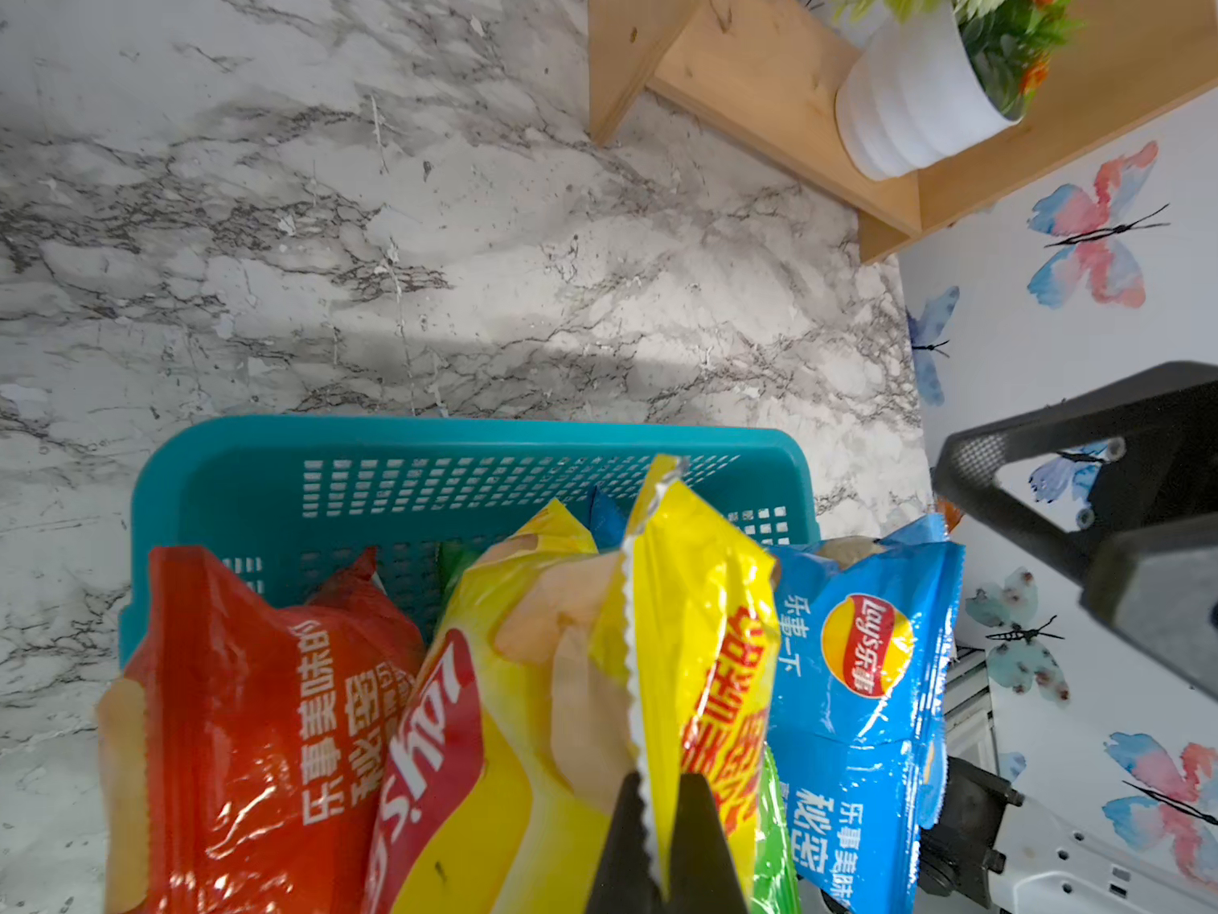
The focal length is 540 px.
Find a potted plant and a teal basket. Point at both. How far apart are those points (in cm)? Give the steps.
Potted plant: pixel (943, 82), depth ~ 41.5 cm
Teal basket: pixel (278, 491), depth ~ 24.4 cm
Gap in the image plane ~ 48.8 cm
Depth gap = 41.5 - 24.4 = 17.1 cm
Total distance = sqrt(gap in the image plane**2 + depth gap**2) = sqrt(48.8**2 + 17.1**2) = 51.7 cm
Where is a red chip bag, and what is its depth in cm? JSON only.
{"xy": [257, 698], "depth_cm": 12.3}
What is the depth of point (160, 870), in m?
0.112
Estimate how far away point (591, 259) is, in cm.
42.1
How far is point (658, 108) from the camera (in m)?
0.475
